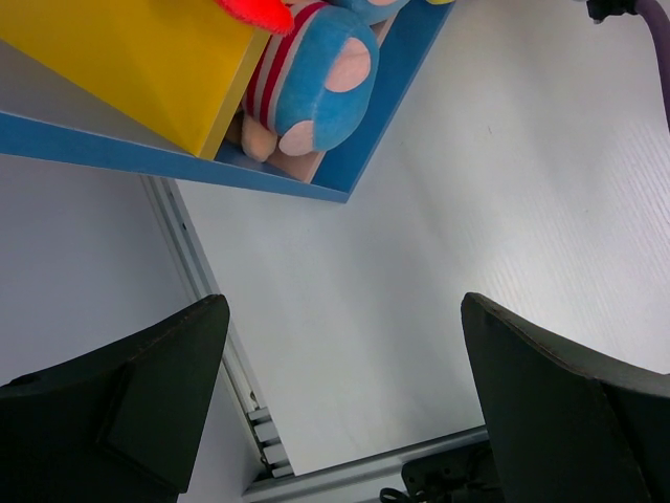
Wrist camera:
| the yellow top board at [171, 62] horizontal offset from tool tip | 3.1 inches left |
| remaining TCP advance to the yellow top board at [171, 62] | 4.0 inches |
